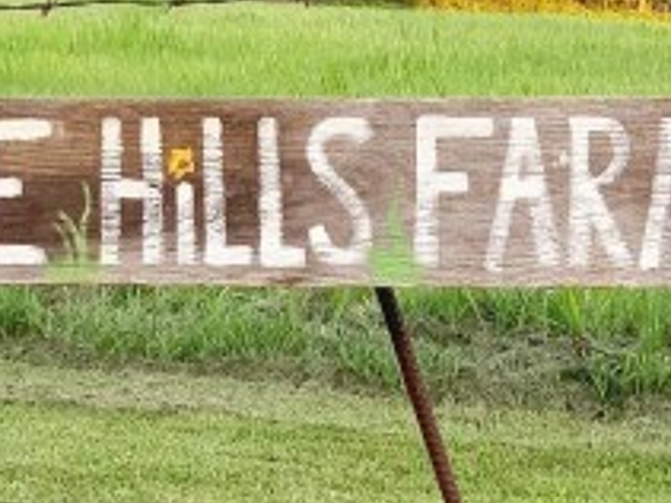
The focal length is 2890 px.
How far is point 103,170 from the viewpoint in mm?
3113

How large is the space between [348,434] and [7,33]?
14.9 metres

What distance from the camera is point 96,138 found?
3.11 m

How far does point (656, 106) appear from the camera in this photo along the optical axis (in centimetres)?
303

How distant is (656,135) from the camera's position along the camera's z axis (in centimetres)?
305

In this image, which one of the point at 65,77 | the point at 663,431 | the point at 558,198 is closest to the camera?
the point at 558,198

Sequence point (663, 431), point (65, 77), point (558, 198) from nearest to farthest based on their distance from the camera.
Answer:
1. point (558, 198)
2. point (663, 431)
3. point (65, 77)

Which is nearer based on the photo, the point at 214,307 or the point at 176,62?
the point at 214,307

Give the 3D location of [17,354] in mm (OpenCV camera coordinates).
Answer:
(-1092, 355, 9903)

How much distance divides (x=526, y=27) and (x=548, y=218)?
2299cm

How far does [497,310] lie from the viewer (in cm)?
962

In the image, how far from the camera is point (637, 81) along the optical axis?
1943 cm

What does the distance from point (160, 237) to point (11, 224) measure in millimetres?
164

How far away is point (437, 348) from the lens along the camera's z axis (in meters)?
9.35

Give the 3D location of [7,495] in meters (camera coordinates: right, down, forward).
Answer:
(-0.87, 0.64, 7.63)

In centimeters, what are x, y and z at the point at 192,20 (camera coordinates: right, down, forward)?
(-120, -194, 2429)

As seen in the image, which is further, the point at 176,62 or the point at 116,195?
the point at 176,62

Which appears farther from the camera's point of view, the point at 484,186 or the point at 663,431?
the point at 663,431

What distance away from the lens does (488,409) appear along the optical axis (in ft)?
29.1

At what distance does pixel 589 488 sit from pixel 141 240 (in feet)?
15.4

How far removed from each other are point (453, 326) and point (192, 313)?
0.96 meters

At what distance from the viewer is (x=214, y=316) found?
9839mm

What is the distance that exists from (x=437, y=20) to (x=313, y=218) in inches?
968
